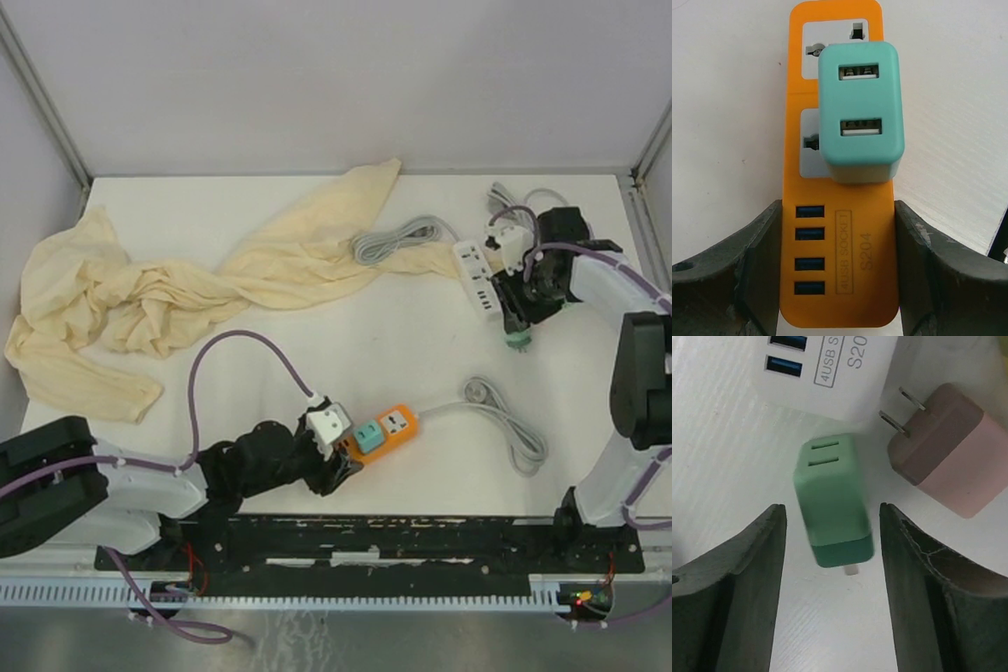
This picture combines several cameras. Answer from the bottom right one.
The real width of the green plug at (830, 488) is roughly 0.025 m.
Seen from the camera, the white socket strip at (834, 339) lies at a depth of 0.125 m.
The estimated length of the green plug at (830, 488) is 0.055 m.
